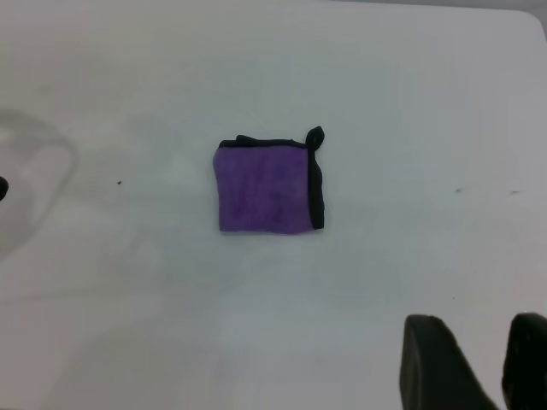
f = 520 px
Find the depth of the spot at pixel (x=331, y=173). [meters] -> Maybe 0.590 meters.
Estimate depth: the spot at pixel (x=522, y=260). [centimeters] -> 53.4 centimeters or so.
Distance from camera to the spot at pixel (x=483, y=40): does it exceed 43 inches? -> nope
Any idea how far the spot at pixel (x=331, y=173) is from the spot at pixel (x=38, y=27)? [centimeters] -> Estimated: 44.7 centimeters.
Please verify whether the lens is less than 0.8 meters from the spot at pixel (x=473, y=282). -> yep
